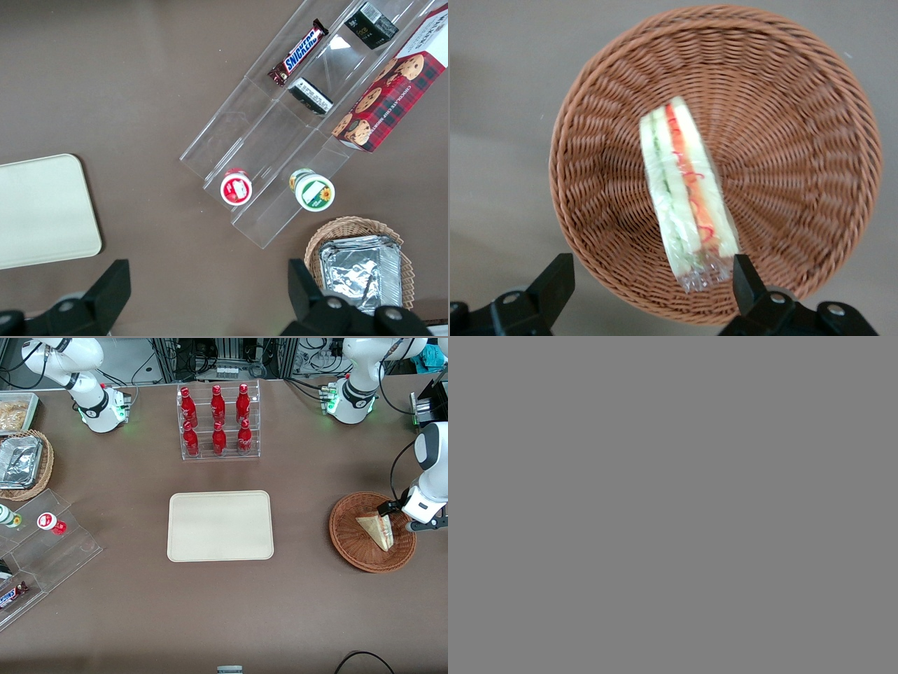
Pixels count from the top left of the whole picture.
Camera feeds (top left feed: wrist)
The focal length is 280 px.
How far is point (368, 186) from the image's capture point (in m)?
0.62

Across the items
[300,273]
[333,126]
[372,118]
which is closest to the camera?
[300,273]

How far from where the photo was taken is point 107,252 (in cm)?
68.9

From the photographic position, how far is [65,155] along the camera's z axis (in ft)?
2.10

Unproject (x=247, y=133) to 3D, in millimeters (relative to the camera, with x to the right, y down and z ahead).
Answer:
(44, -70, 613)

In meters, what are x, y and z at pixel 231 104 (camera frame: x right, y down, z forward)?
(0.007, -0.134, 0.605)

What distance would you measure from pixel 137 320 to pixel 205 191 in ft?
1.29

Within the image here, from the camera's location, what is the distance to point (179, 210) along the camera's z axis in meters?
0.65

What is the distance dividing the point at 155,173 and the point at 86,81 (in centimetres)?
24.9

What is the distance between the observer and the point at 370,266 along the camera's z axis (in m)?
0.60

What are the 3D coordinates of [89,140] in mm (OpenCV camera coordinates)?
(-317, -58, 636)

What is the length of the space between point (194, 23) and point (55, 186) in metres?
0.48

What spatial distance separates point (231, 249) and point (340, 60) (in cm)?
48.3

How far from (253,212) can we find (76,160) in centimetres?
42.3

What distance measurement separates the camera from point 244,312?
0.69 meters

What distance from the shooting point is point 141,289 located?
2.292 ft

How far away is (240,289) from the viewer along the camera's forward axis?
2.235 ft

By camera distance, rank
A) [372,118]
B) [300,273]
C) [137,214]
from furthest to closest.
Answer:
1. [137,214]
2. [372,118]
3. [300,273]

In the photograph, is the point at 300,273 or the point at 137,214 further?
the point at 137,214

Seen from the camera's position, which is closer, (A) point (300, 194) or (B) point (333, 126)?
(A) point (300, 194)

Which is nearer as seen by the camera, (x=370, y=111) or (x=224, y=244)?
(x=370, y=111)

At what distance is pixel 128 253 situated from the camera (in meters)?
0.68

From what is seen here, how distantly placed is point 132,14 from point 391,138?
1.991 ft
